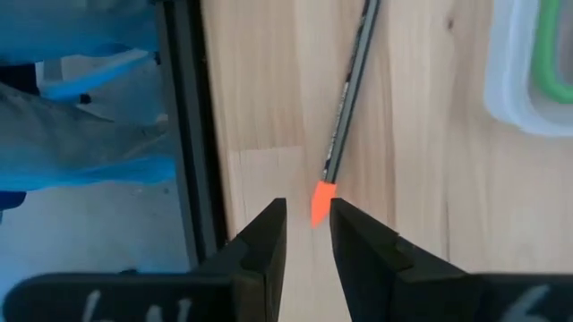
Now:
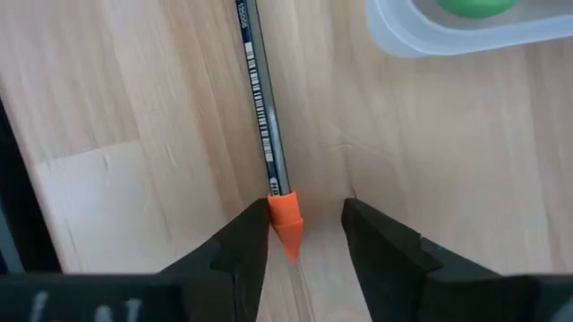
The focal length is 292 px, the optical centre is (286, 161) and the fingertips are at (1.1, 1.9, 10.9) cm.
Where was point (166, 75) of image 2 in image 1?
[332, 108]
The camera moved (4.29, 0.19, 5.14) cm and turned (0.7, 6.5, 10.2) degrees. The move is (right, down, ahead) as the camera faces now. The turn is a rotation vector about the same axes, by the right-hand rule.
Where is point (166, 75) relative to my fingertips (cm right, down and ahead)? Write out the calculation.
Match in image 1: (332, 108)
Lens distortion: small
Corrected for the turn = (332, 108) rotated by (-0.7, -6.5, -10.2) degrees = (289, 108)
Parallax in x = 289 − 166 = 123 px
Pixels from centre = 289 − 286 = 3 px
Depth = (focal length × move right − pixels from centre × move ahead) ÷ parallax = (292 × 4.29 − 3 × 5.14) ÷ 123 = (1252.68 − 15.42) ÷ 123 = 1237.26 ÷ 123 = 10.1 cm
Right of the camera = (x − centre x) × depth ÷ focal length = (166 − 286) × 10.1 ÷ 292 = -4.2 cm
Down from the camera = (y − centre y) × depth ÷ focal length = (75 − 161) × 10.1 ÷ 292 = -3.0 cm
Offset = (right, down, depth) − fingertips = (-4.2, -3.0, 10.1) − (1.1, 1.9, 10.9) = (-5.3, -4.9, -0.8) cm
Between the fingers? no
